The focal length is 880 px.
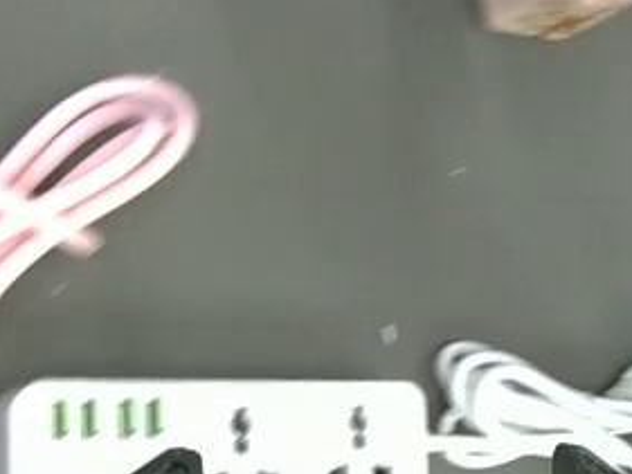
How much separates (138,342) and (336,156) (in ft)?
0.399

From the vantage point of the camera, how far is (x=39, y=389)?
28.2 centimetres

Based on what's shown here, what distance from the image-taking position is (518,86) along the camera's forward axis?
17.83 inches

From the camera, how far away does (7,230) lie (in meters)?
0.280

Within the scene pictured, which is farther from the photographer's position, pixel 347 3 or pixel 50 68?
pixel 347 3

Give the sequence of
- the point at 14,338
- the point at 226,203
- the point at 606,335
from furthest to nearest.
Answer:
the point at 606,335 → the point at 226,203 → the point at 14,338

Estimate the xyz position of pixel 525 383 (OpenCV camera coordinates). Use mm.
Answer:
(94, 66, 386)

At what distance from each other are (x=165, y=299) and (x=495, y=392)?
0.149 m

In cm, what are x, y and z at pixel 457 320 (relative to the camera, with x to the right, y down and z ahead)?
(6.6, 3.9, 40.6)

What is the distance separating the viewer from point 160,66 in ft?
1.177

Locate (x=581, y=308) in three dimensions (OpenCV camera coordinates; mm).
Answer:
(137, 37, 446)

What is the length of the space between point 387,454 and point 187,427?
84 millimetres

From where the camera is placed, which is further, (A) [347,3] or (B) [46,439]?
(A) [347,3]

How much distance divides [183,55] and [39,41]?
0.182 ft

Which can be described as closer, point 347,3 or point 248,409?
point 248,409

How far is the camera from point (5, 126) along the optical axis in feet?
1.065

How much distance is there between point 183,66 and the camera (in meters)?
0.364

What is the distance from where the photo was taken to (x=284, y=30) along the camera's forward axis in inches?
15.37

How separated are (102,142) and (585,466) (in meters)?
0.245

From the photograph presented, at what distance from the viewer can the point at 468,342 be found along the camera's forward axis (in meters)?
0.404

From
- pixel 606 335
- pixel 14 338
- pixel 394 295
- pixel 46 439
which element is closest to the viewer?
pixel 46 439

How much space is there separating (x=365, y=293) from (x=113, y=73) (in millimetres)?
135

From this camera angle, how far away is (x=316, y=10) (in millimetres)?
400
